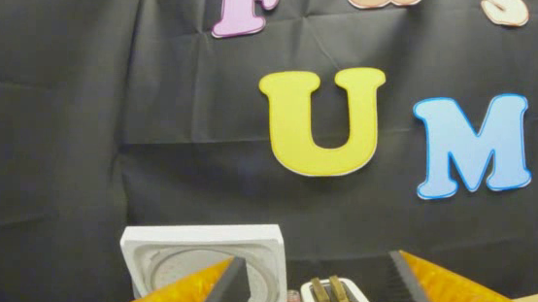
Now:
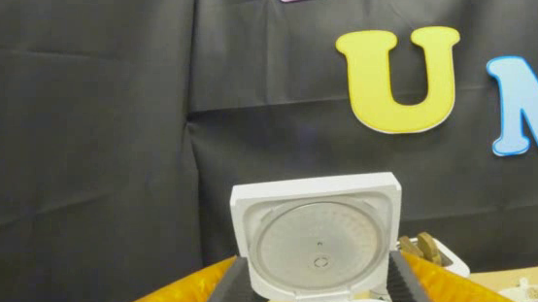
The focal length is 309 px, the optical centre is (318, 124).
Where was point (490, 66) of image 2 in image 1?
[418, 108]
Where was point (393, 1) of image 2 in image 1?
[322, 40]
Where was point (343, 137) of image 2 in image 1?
[268, 176]
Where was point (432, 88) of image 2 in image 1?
[354, 132]
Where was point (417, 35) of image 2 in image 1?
[341, 76]
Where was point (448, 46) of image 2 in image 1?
[372, 88]
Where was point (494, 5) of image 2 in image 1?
[429, 42]
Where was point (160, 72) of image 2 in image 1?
[94, 103]
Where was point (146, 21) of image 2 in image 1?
[83, 52]
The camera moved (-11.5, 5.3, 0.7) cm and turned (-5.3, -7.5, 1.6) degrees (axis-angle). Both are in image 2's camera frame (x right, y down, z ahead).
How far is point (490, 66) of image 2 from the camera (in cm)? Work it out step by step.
Same point in image 1: (418, 108)
Lens distortion: too large to triangulate
Estimated depth ≈ 79.8 cm
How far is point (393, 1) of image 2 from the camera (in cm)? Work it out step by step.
Same point in image 1: (322, 40)
Lens distortion: too large to triangulate
Estimated depth ≈ 88.1 cm
